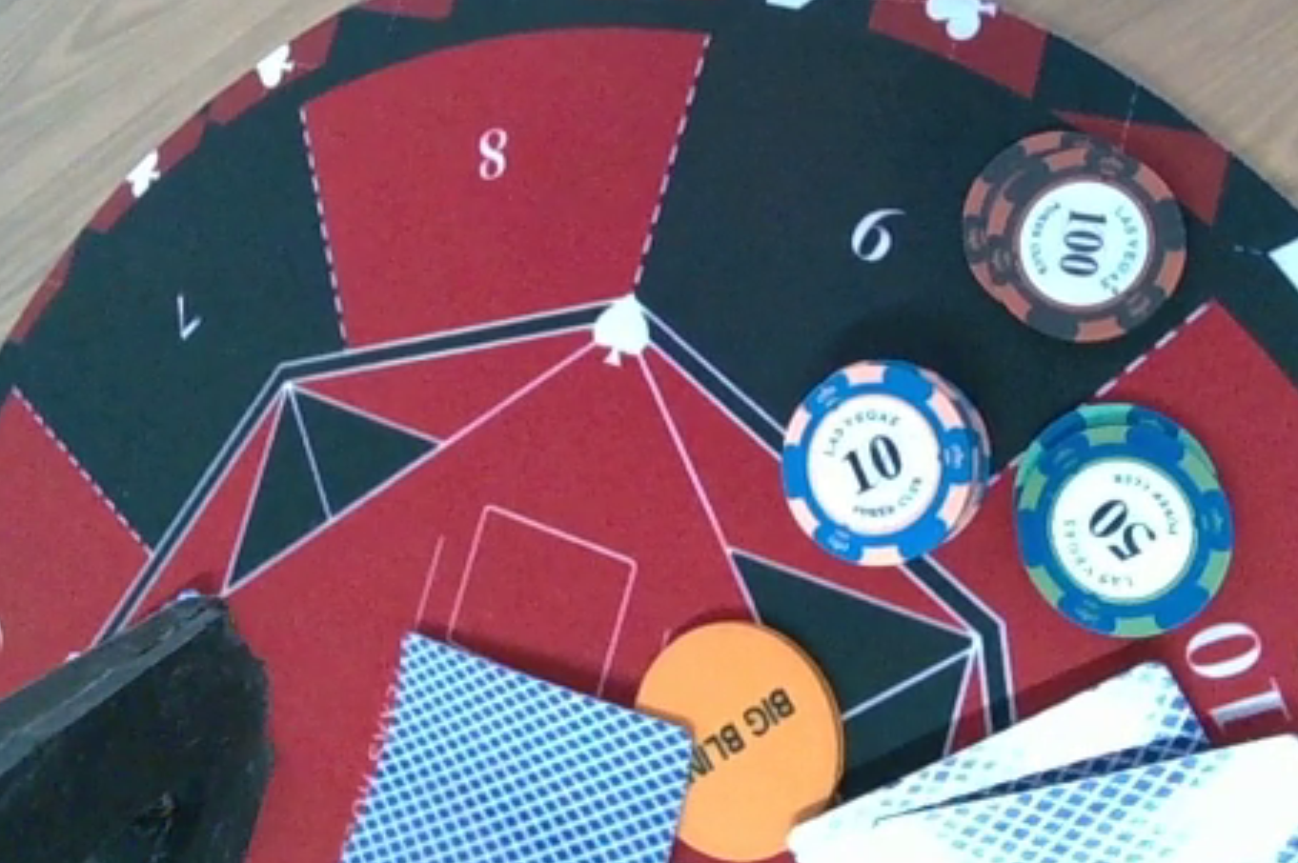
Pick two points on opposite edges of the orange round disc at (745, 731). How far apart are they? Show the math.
True span ≈ 4.8 cm
Endpoints: (712, 623), (783, 850)
Span in pixels = √((783 − 712)² + (850 − 623)²) = 238 px
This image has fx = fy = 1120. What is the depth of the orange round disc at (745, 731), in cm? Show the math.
Depth = focal length × true span ÷ span in pixels = 1120 × 4.8 ÷ 238 = 22.6 cm
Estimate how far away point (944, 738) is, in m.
0.225
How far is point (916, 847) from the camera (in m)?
0.219
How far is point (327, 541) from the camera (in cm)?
29.6
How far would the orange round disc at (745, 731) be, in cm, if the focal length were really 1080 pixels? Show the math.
Depth = focal length × true span ÷ span in pixels = 1080 × 4.8 ÷ 238 = 21.8 cm
